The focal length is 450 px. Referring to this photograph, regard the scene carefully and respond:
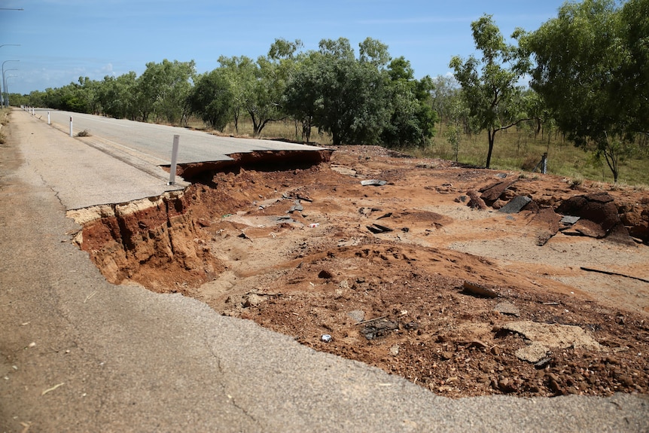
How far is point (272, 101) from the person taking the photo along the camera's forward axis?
34.2 m

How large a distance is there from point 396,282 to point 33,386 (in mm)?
4619

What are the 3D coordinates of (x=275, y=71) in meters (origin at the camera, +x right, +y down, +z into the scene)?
(-3.84, -11.32, 35.16)

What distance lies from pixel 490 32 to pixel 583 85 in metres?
4.58

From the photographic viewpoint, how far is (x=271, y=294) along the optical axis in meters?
6.21

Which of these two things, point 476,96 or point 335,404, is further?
point 476,96

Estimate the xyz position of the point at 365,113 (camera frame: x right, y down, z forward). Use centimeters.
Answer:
(241, -607, 2655)

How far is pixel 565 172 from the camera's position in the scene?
25.8 m

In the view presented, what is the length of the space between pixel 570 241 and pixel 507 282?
483cm

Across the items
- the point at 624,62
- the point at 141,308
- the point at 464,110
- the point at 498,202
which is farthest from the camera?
the point at 464,110

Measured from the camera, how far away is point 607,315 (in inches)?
213

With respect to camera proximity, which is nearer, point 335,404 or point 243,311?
point 335,404

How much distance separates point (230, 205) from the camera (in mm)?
12438

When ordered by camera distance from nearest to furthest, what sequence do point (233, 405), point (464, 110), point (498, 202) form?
1. point (233, 405)
2. point (498, 202)
3. point (464, 110)

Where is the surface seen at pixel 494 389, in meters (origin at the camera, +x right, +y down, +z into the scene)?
(1.35, 1.38, 3.58)

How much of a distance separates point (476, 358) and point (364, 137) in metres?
24.7

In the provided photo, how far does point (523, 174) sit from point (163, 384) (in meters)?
15.4

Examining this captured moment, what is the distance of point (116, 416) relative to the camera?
2865 mm

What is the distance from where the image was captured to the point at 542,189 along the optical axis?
1389 centimetres

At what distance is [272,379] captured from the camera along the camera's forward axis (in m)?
3.41

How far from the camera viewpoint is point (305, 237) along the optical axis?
10.3 meters

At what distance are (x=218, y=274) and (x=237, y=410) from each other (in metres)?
5.34

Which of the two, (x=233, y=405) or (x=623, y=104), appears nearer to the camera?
(x=233, y=405)
